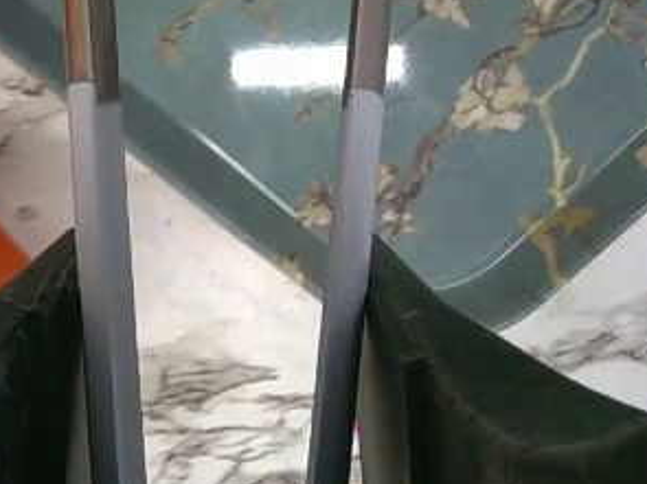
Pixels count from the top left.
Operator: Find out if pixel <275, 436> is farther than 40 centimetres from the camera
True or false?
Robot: False.
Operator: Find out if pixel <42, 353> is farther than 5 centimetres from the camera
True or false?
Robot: True.
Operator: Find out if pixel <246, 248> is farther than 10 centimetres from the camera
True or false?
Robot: True.
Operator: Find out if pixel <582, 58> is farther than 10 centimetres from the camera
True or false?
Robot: True.
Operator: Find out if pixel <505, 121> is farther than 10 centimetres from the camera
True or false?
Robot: True.
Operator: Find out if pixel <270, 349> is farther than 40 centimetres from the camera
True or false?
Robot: False.
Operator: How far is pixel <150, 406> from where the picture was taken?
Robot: Roughly 30 centimetres.
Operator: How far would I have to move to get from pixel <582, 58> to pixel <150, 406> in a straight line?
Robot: Roughly 18 centimetres.
